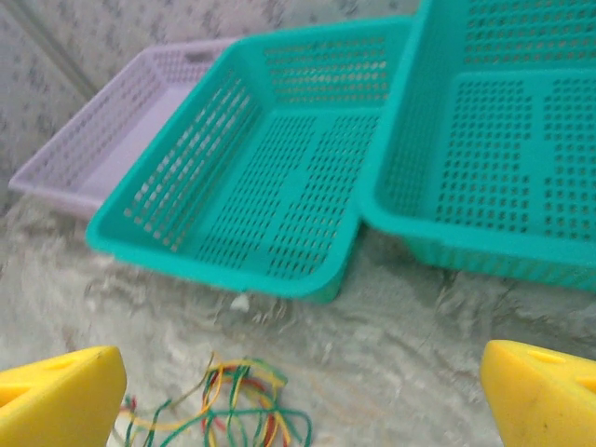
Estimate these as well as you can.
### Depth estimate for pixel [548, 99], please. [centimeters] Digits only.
40.0

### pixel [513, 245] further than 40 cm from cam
Nope

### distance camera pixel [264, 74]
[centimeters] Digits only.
51.5

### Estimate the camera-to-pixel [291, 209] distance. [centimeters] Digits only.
42.1

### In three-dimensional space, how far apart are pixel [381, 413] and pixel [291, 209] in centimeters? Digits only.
22.9

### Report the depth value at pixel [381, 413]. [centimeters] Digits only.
27.4

